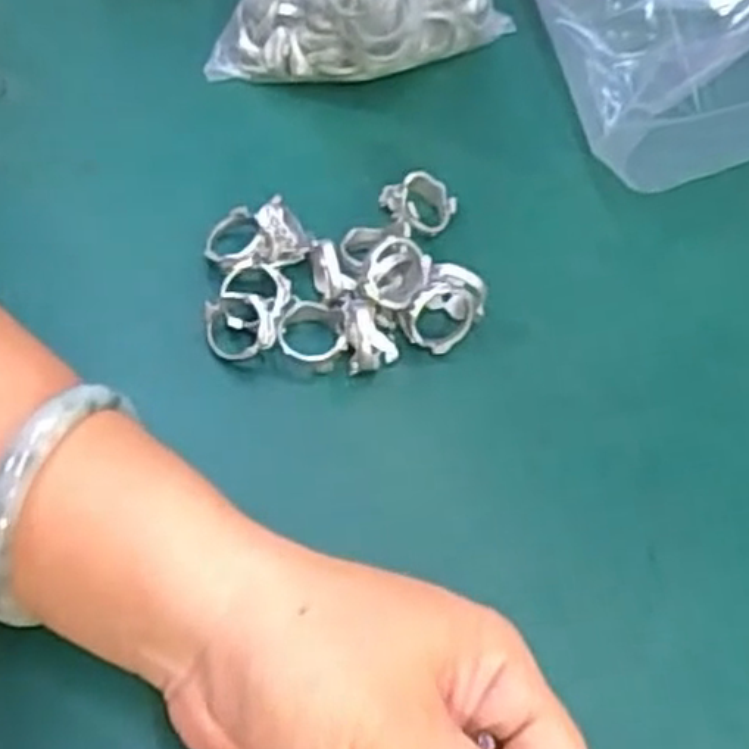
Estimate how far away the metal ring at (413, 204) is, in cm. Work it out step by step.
Edges: (379, 204), (457, 204)
Real span ~ 3.1 cm
Span in the image = 457 - 379 = 78 px
Focal length ~ 1000 px
Distance from the camera = focal length * real span / span in the image = 1000 * 3.1 / 78 = 39.7 cm
